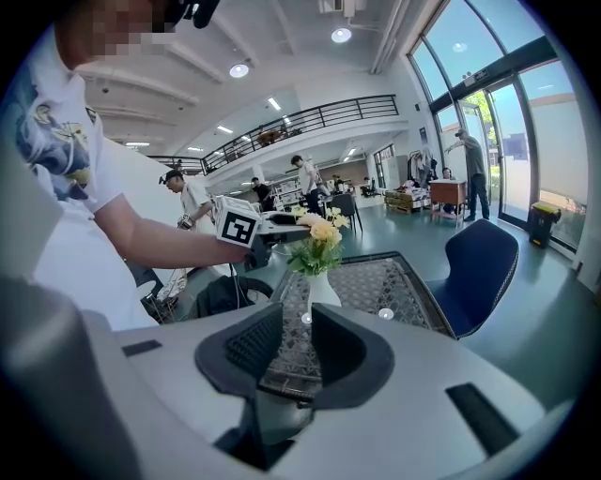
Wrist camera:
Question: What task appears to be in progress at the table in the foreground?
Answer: Arranging or handling flowers in a vase.

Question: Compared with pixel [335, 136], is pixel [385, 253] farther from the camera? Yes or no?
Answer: no

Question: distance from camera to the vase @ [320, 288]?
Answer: 36 centimeters

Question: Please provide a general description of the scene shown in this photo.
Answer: A wide-angle view past dark gripper jaws shows a white vessel of blooms and greenery on a dark, patterned table, with a dark blue chair beside it. A person in a white T-shirt stands close on the left, near a white cube bearing a black-and-white marker. Several other people are in the spacious room behind, which has an upper level with railings and tall windows on the right.

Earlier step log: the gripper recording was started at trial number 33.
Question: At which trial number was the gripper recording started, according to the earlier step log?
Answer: Trial number 33.

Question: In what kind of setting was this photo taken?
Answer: It was taken in a large, bright indoor hall with a high ceiling and a railed upper level.

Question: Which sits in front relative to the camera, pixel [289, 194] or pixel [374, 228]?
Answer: pixel [374, 228]

